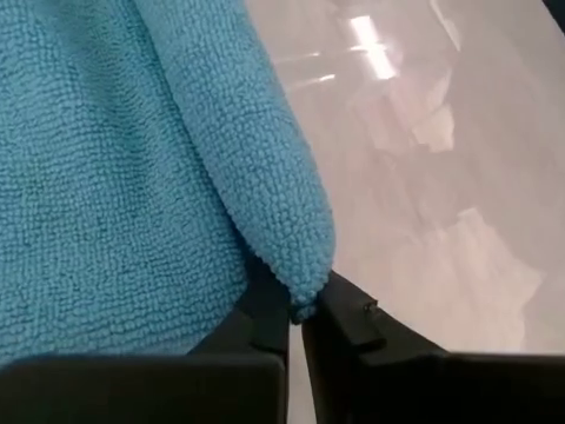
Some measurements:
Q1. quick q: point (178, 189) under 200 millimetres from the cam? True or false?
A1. True

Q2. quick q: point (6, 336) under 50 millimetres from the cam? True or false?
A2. False

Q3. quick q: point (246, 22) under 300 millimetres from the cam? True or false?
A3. True

